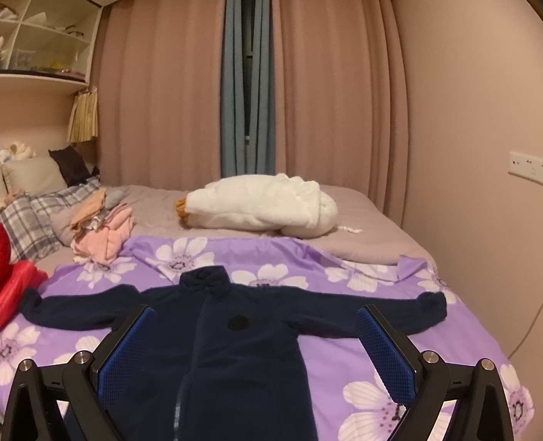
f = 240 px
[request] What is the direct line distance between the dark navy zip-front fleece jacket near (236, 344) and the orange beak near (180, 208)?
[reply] approximately 58.4 centimeters
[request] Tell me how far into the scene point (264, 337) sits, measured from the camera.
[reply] approximately 40.4 centimeters
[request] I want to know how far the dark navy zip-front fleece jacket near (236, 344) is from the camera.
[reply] approximately 39.0 centimeters
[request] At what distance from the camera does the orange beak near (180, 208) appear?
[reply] approximately 83.1 centimeters
